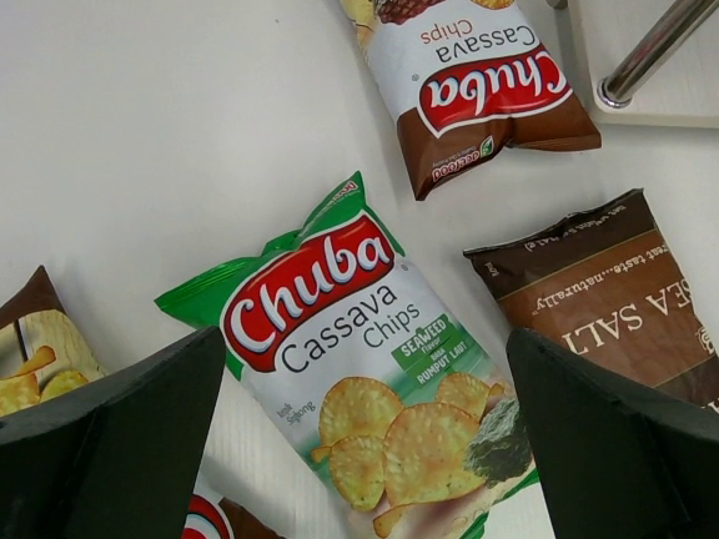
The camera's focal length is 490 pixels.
Input: How far away does the surface at 115,382 sit from the point where this was shot?
[1] 3.9 inches
[2] 8.5 inches
Output: 1
Input: Estimate depth: the surface at 710,494.
[1] 3.6 inches
[2] 2.4 inches
[3] 1.6 inches
Output: 2
Input: the depth at the surface at 566,538?
[1] 12.7 inches
[2] 4.2 inches
[3] 7.3 inches
[4] 2.4 inches
Output: 2
Input: Camera distance of the surface at 689,227?
[1] 38.9 inches
[2] 17.4 inches
[3] 11.6 inches
[4] 26.0 inches
Output: 2
Input: Which is the far one, the surface at 146,413 or the surface at 537,414?
[1] the surface at 146,413
[2] the surface at 537,414
Output: 2
